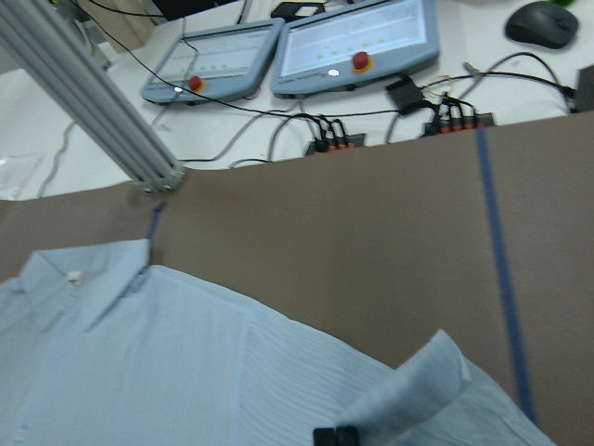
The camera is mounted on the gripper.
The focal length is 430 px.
**Which is more close to camera, the spot at pixel (208,69) or the spot at pixel (55,333)?**
The spot at pixel (55,333).

**Looking at this photo, what's the depth of the spot at pixel (229,113)?**
About 827 millimetres.

**Looking at this photo, what's the depth of the spot at pixel (404,282)?**
About 393 millimetres.

**Tell me which of the spot at pixel (347,31) and the spot at pixel (380,374) sits nearer to the lens.**
The spot at pixel (380,374).

**How far from the camera would you say the spot at pixel (469,99) is?**
About 635 millimetres.

**Distance of the spot at pixel (229,113) relative to the spot at pixel (208,69)?**
About 137 millimetres.

